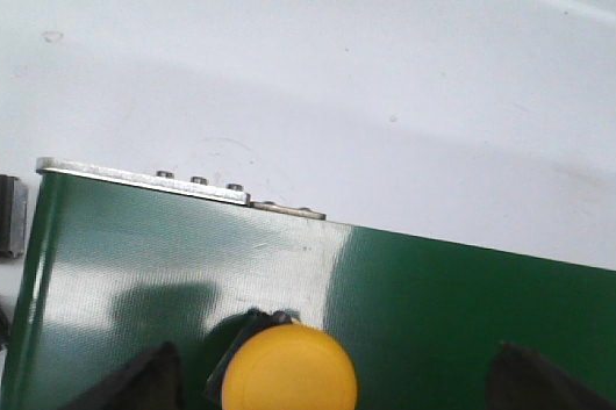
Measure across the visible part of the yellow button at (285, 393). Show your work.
Physical size ≈ 3.9 cm
Endpoints: (222, 393), (356, 393)
Apparent size = 356 − 222 = 134 px
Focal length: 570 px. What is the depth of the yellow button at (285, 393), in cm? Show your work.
Depth = focal length × physical size ÷ apparent size = 570 × 3.9 ÷ 134 = 16.6 cm
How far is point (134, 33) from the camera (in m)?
0.291
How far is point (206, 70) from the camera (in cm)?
29.9
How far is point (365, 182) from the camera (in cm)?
31.5
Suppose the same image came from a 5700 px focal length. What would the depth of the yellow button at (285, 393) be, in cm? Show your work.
Depth = focal length × physical size ÷ apparent size = 5700 × 3.9 ÷ 134 = 165.9 cm
